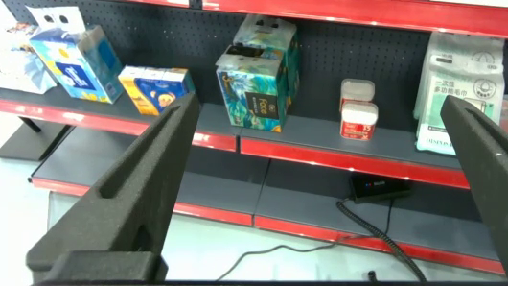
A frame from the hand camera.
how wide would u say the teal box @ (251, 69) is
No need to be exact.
145 mm
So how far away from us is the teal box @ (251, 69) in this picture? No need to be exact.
636 mm
